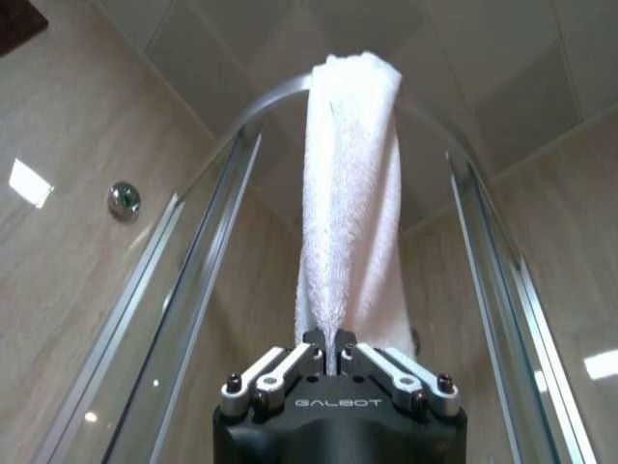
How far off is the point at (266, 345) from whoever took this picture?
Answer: About 121.7 cm.
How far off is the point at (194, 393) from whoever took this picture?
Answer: About 96.4 cm.
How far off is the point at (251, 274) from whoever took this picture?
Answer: About 129.1 cm.
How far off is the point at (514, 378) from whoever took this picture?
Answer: About 53.8 cm.
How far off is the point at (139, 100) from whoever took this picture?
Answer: About 114.5 cm.
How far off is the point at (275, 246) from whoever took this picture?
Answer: About 145.5 cm.
